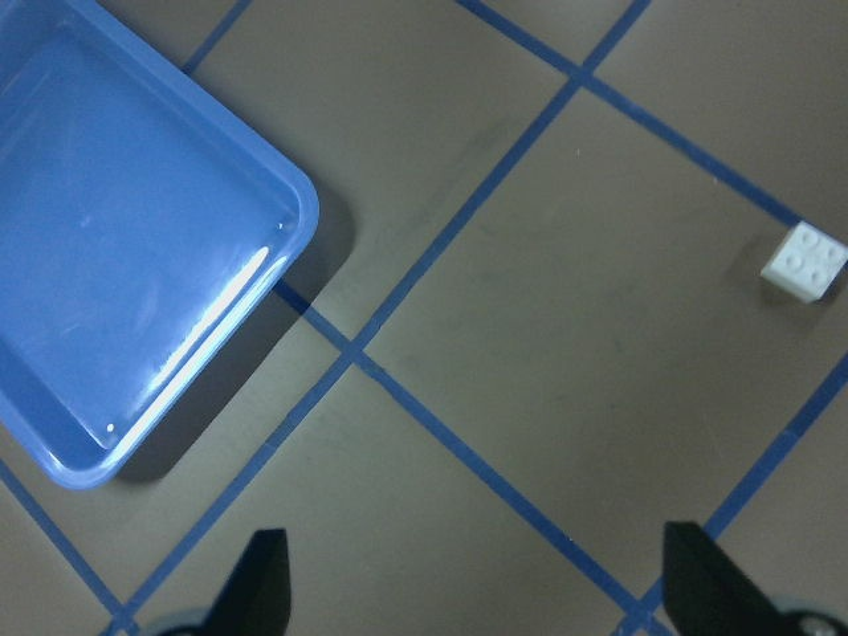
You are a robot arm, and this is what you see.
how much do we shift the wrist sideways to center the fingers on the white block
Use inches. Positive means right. 8.1
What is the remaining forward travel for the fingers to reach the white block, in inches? 7.9
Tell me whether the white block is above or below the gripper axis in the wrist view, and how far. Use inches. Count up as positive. 2.7
